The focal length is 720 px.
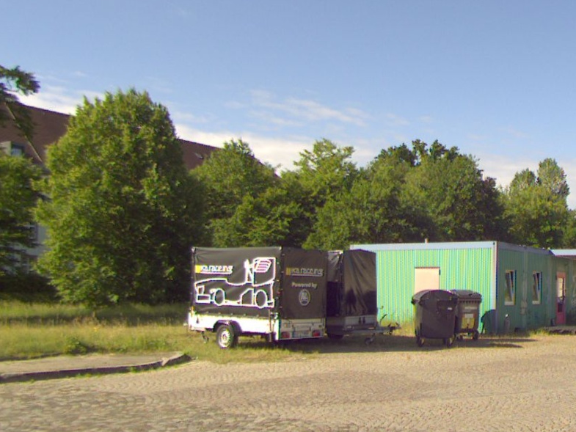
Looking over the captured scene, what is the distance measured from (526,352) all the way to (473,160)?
4929cm

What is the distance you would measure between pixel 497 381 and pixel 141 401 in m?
5.36

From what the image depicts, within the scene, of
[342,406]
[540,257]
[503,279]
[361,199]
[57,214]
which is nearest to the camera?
[342,406]

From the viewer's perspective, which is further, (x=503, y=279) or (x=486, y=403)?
(x=503, y=279)

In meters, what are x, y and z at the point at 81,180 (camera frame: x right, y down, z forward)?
(-10.80, -1.77, 42.92)

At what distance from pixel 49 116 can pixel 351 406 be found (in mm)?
80188

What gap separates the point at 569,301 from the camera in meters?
28.7

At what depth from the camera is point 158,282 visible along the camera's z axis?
42.8 m

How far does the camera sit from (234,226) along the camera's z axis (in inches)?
2719

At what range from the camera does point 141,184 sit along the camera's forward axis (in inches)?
1692

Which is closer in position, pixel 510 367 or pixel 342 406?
pixel 342 406

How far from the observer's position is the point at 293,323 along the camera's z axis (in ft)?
56.2

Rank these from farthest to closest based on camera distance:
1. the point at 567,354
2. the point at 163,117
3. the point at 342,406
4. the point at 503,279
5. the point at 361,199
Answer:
the point at 361,199, the point at 163,117, the point at 503,279, the point at 567,354, the point at 342,406

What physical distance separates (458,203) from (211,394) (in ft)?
176

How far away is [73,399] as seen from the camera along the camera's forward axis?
33.5 feet

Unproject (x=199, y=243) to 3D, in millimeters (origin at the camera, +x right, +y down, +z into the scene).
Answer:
(-5050, 1605, 45647)

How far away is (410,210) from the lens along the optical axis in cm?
5174

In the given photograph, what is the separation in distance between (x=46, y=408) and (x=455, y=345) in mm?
10395

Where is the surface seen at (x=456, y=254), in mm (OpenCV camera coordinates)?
(5672, 1214, 24088)

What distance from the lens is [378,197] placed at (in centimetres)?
5227

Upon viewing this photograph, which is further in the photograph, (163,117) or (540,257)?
(163,117)

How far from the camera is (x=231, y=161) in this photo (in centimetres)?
7034

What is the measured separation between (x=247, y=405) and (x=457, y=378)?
3.94 metres
